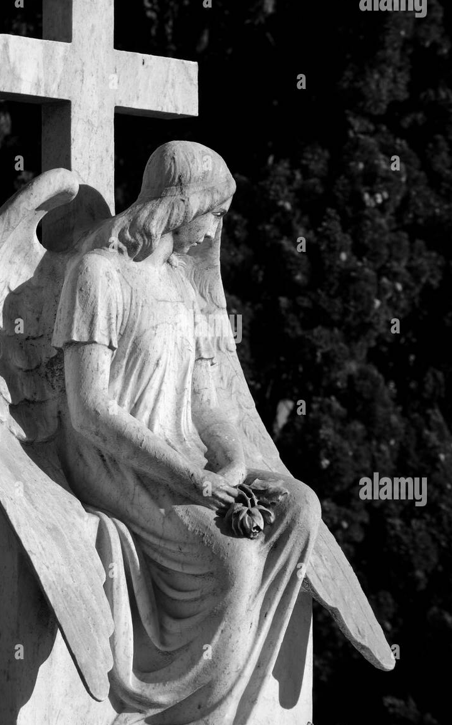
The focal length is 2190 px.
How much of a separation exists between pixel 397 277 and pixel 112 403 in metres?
5.34

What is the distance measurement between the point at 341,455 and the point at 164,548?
15.7ft

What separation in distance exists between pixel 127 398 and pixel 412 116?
5638 millimetres

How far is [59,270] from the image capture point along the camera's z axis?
7.65 m

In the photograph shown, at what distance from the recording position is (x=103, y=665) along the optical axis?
7094 mm

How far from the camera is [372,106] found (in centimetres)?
1247

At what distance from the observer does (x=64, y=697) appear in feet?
24.1

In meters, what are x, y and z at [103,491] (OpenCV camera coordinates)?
(-0.42, 0.44, 7.51)

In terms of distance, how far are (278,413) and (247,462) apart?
4652 millimetres

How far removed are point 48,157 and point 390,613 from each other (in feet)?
17.0

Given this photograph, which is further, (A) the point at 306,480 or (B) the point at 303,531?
(A) the point at 306,480

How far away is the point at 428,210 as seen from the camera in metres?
12.7

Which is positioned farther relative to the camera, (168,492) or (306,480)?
(306,480)

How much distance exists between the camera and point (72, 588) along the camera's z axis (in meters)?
7.18

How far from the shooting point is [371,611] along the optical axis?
8.07 meters

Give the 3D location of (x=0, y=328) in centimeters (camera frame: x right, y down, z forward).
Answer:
(-77, -12, 751)

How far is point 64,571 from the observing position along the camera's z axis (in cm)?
720

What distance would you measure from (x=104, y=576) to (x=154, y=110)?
73.9 inches

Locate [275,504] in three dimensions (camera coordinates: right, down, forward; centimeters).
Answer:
(17, 49, 753)

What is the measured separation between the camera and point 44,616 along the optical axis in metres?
7.34

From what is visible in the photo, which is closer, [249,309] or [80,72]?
[80,72]
